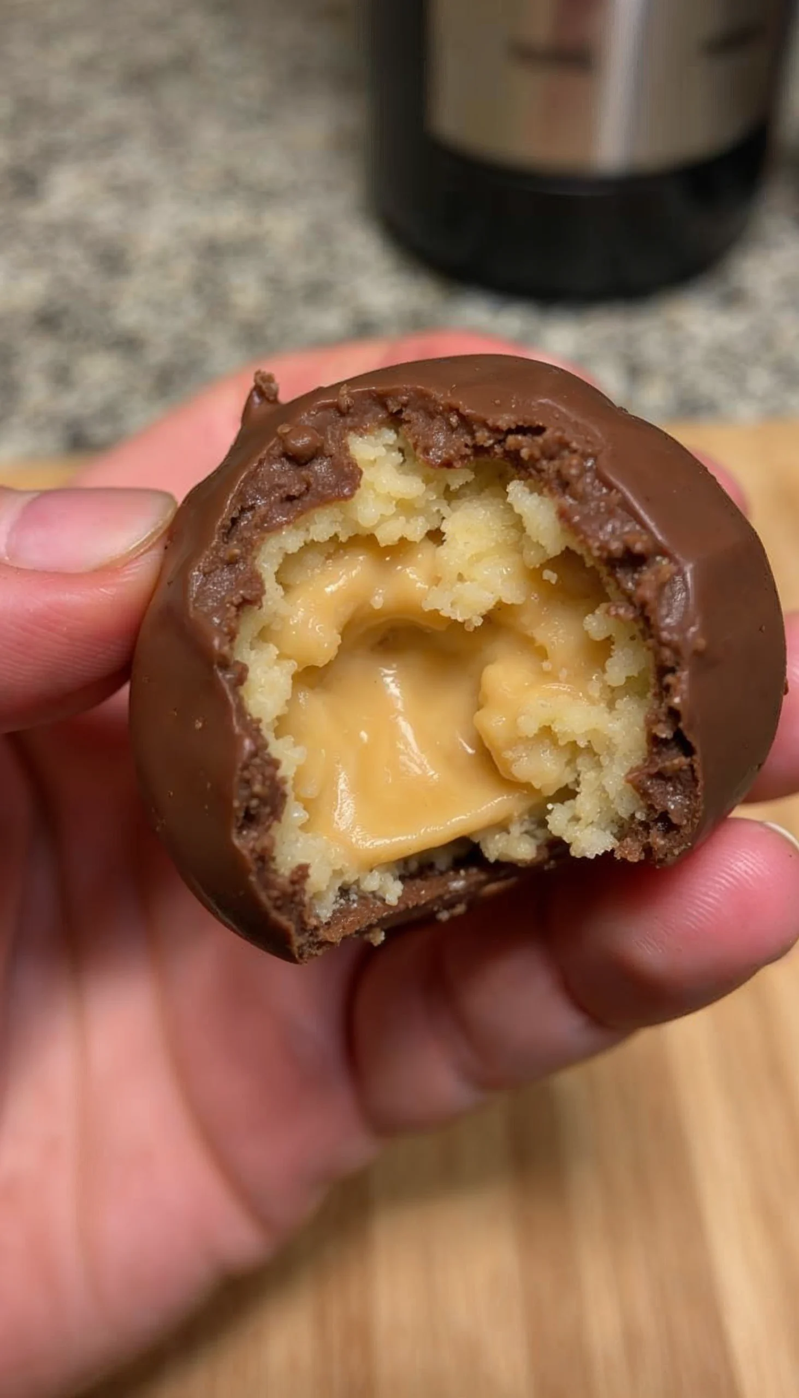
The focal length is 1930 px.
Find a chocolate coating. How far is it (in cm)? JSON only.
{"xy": [595, 501], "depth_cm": 13.7}
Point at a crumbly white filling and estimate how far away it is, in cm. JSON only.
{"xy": [466, 592], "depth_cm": 14.6}
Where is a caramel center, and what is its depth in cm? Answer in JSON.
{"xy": [423, 705], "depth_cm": 15.6}
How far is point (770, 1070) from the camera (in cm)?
19.0
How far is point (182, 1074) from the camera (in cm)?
18.5
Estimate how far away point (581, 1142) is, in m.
0.189
